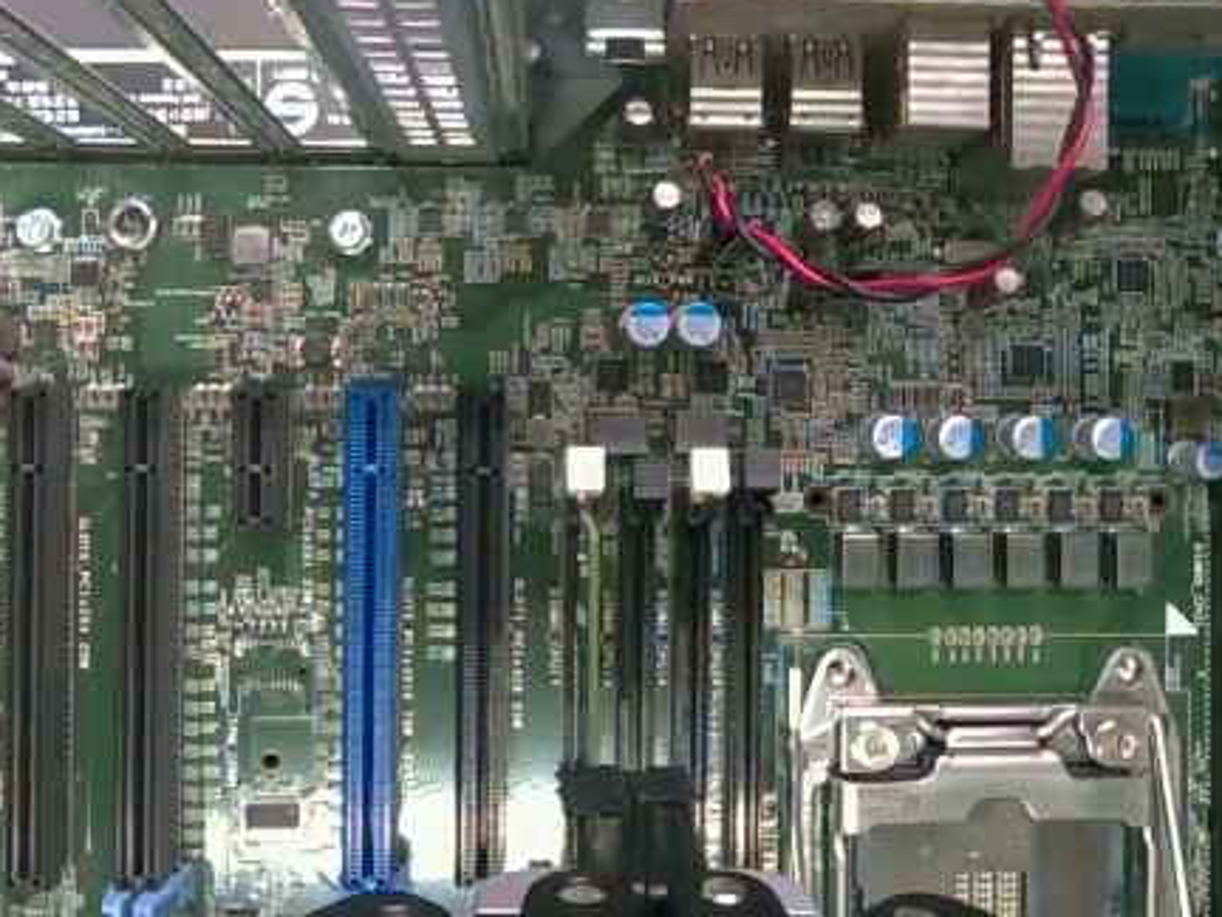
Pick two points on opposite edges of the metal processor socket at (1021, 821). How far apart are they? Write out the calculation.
True size ≈ 7.7 cm
Edge pixels: (790, 819), (1184, 823)
Size in pixels = √((1184 − 790)² + (823 − 819)²) = 394 px
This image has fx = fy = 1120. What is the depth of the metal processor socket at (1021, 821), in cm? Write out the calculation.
Depth = focal length × true size ÷ size in pixels = 1120 × 7.7 ÷ 394 = 21.9 cm
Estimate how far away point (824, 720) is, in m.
0.214
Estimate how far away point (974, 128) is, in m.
0.190
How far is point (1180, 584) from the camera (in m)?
0.218
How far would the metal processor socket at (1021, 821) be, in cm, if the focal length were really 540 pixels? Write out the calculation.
Depth = focal length × true size ÷ size in pixels = 540 × 7.7 ÷ 394 = 10.6 cm
